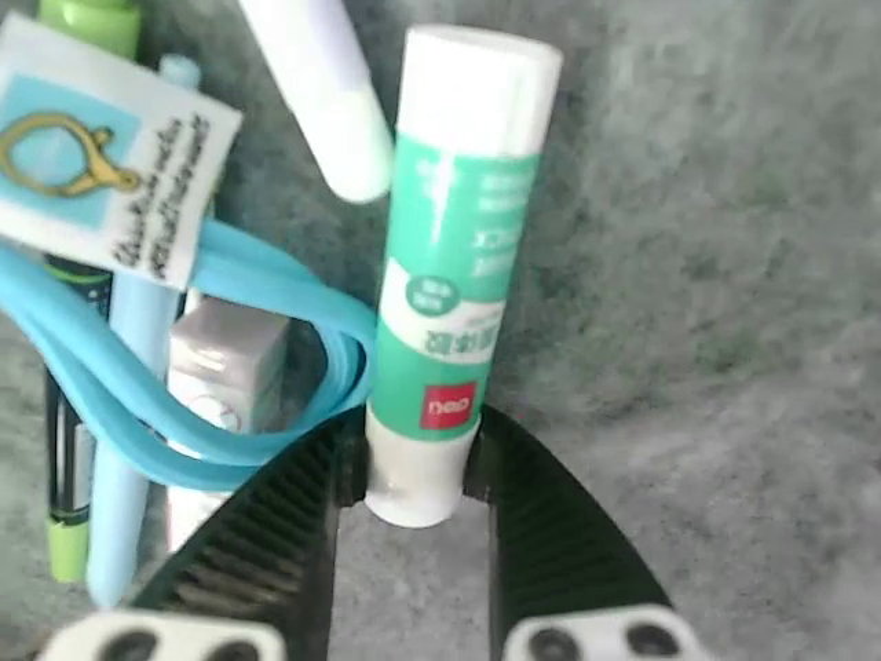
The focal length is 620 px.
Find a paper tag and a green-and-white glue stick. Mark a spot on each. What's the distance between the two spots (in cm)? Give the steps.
Paper tag: at (114, 152), depth ≈ 8.1 cm
Green-and-white glue stick: at (478, 88), depth ≈ 7.1 cm
Gap in the image plane ≈ 4.7 cm
Depth gap = 8.1 - 7.1 = 1.0 cm
Straight-line distance = sqrt(gap in the image plane^2 + depth gap^2) = sqrt(4.7^2 + 1.0^2) = 4.8 cm
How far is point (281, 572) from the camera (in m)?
0.09
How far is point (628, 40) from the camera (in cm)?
8.7
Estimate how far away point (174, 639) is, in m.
0.07
